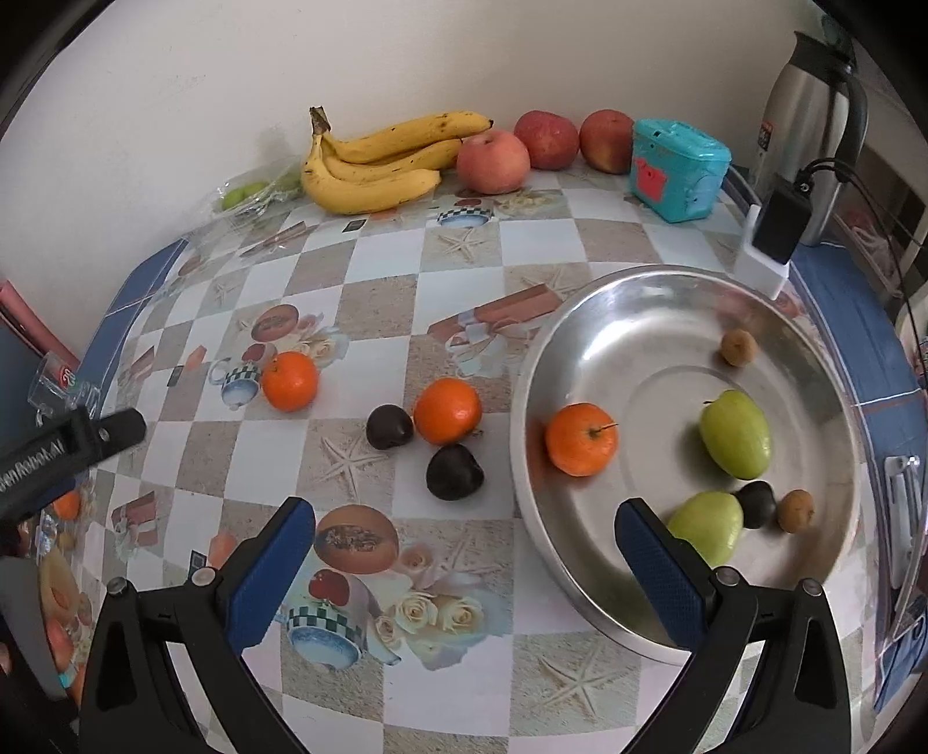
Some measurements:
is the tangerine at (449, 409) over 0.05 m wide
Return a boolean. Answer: False
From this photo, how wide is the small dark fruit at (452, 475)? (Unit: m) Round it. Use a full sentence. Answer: Width-wise, the small dark fruit at (452, 475) comes in at 0.03 m.
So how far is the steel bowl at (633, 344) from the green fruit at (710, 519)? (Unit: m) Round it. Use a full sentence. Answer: The direct distance between the steel bowl at (633, 344) and the green fruit at (710, 519) works out to 0.12 m.
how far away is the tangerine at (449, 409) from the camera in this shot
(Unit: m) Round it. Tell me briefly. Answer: The scene depth at the tangerine at (449, 409) is 0.18 m.
